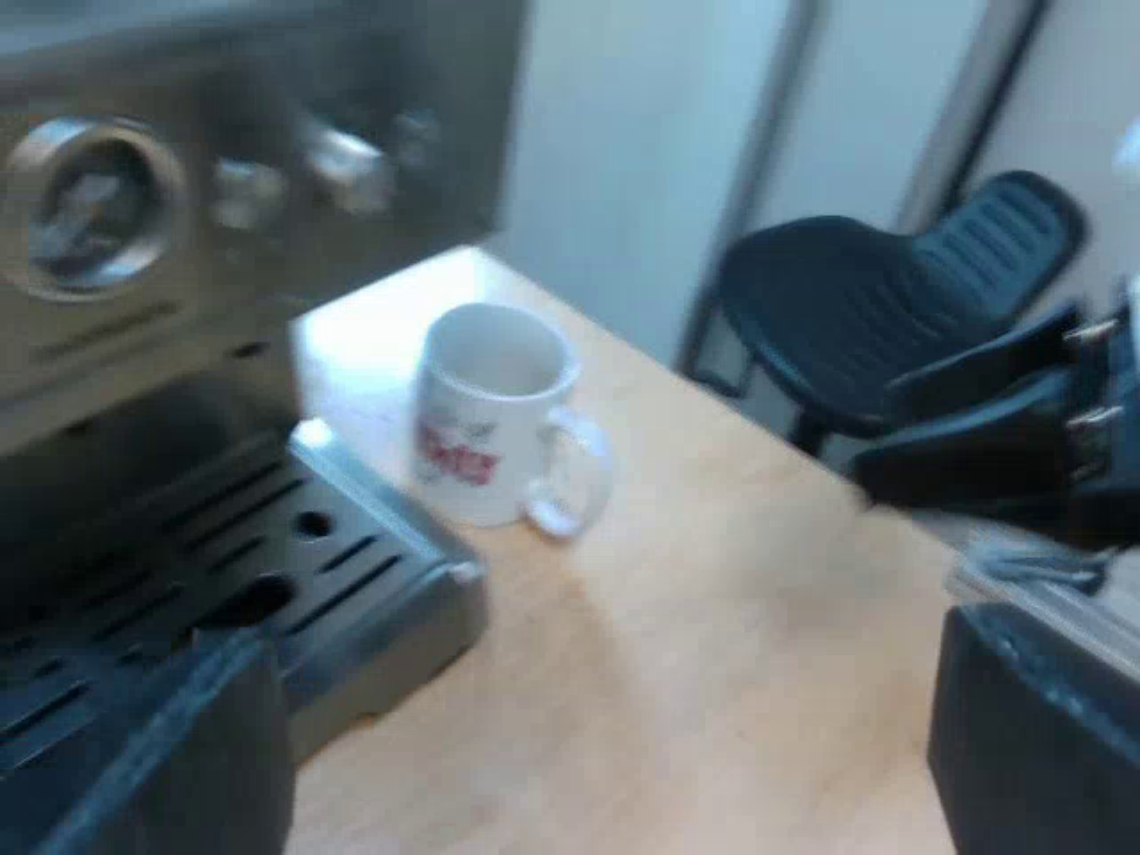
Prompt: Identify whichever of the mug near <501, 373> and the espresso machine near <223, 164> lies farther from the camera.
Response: The mug

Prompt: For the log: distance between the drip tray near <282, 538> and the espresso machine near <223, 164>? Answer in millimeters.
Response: 237 mm

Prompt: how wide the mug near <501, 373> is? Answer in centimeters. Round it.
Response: 9 cm

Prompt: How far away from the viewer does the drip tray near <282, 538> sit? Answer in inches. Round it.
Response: 19 in

